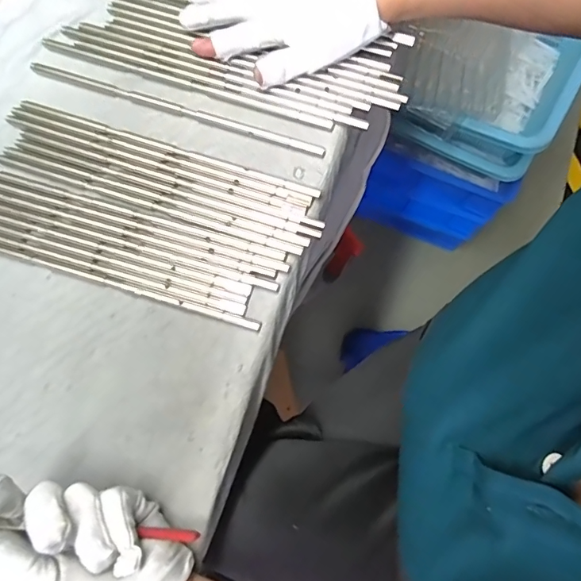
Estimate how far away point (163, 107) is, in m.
0.372
